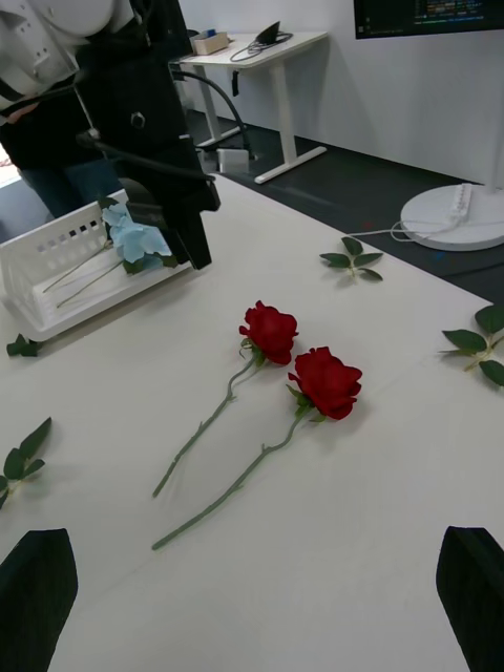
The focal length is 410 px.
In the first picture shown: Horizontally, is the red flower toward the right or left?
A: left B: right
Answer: B
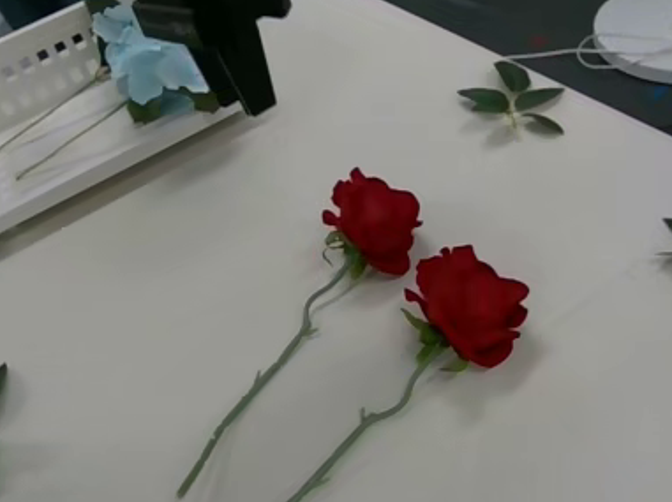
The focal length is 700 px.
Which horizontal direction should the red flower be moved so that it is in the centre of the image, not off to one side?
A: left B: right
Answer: A
